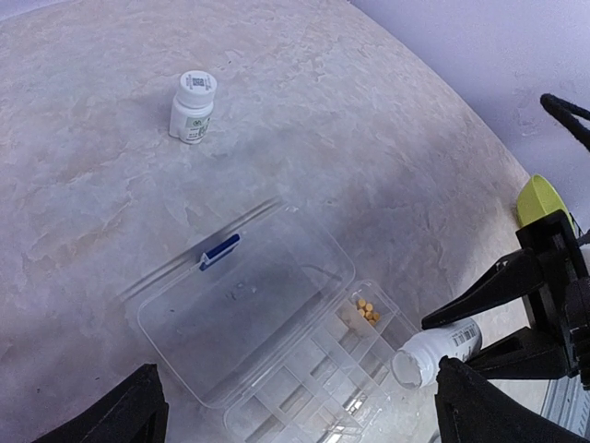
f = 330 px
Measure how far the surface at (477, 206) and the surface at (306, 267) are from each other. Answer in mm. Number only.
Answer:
251
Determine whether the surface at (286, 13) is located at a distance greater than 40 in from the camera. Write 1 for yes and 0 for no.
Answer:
0
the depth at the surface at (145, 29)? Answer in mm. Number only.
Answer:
280
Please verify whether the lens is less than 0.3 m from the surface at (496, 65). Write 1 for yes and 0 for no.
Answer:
0
